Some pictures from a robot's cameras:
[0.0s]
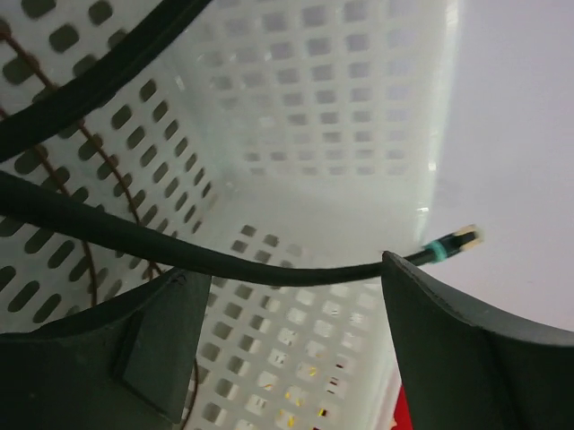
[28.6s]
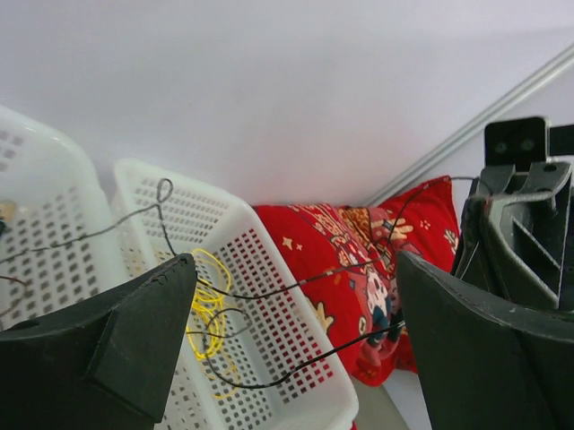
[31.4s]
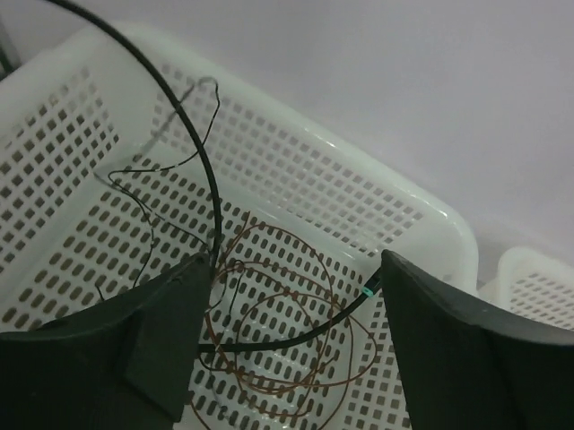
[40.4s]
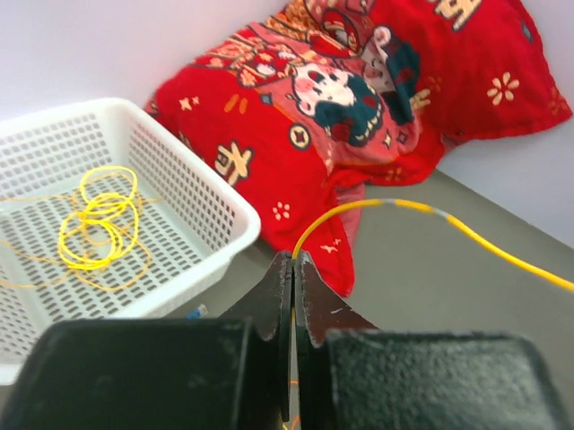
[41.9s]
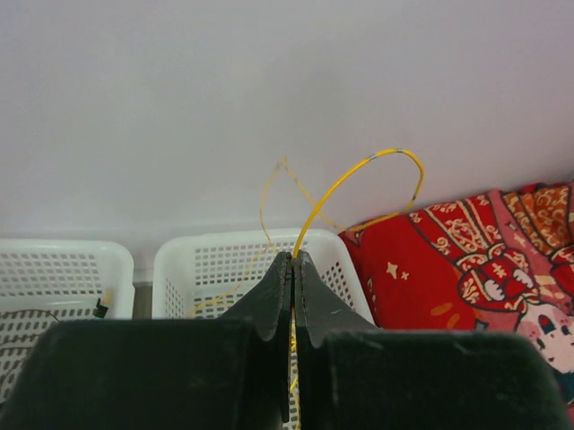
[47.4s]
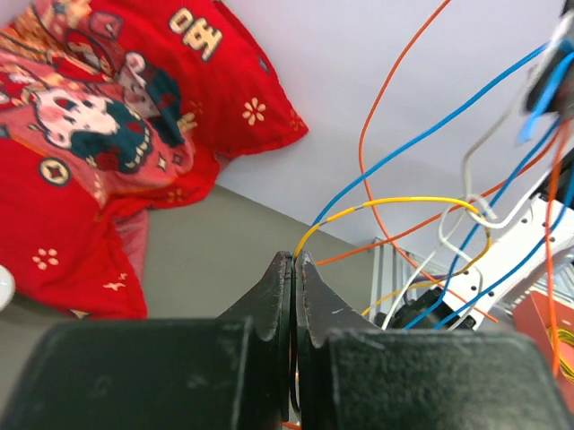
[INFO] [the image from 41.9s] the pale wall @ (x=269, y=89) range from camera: 0.337 m
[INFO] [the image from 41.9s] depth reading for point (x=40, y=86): 0.286 m
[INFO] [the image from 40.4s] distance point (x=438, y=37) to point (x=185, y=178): 0.410 m
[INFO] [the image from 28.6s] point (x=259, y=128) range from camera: 0.489 m
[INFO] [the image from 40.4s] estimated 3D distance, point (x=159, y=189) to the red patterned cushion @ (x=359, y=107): 0.319 m
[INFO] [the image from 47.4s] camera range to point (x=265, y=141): 0.642 m
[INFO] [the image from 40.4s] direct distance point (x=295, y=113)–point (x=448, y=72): 0.248 m
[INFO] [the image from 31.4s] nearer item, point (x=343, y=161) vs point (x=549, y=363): point (x=549, y=363)
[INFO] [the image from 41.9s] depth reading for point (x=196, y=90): 0.321 m
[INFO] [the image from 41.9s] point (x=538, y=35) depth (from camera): 0.353 m
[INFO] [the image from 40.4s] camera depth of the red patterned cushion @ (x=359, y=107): 0.524 m
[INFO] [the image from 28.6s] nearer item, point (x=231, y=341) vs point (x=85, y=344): point (x=85, y=344)
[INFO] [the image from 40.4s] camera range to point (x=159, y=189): 0.507 m
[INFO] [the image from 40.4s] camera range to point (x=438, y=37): 0.500 m
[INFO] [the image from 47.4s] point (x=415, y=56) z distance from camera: 0.573 m
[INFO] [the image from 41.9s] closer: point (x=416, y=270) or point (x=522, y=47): point (x=522, y=47)
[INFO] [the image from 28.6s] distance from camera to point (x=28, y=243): 0.295 m
